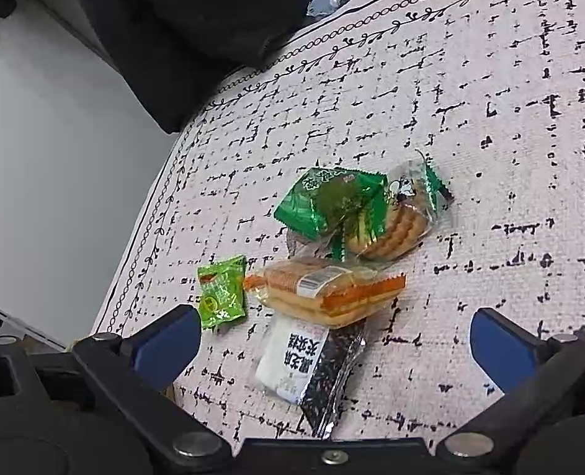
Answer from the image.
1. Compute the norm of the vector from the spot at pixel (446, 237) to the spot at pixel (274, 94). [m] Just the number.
0.30
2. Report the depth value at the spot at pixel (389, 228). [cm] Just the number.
24
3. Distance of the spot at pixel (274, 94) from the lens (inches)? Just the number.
19
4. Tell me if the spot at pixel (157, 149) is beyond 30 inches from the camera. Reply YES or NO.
YES
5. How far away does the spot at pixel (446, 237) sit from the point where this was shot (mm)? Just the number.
235
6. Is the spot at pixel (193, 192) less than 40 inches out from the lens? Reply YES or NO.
YES
